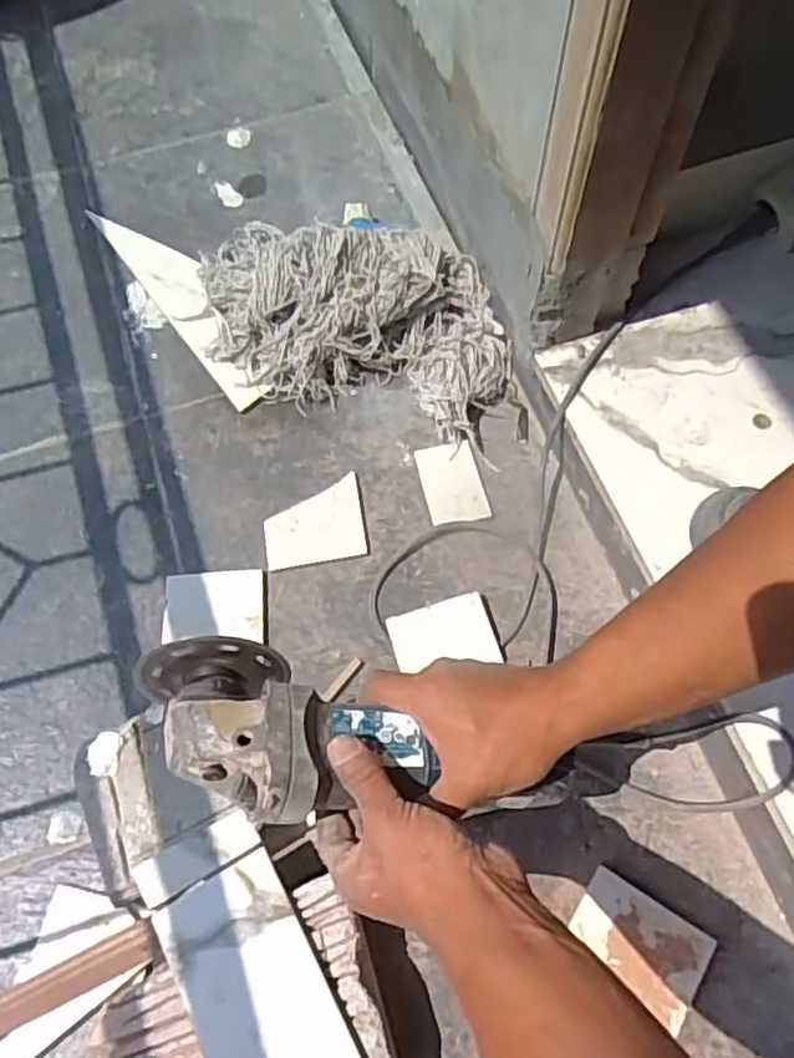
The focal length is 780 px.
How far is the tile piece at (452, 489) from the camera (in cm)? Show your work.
Edges: (441, 444), (463, 523)
Real size ~ 8.3 cm
Size in pixels = sqrt((463 - 441)**2 + (523 - 444)**2) = 82 px
Depth = focal length * real size / size in pixels = 780 * 8.3 / 82 = 79.0 cm
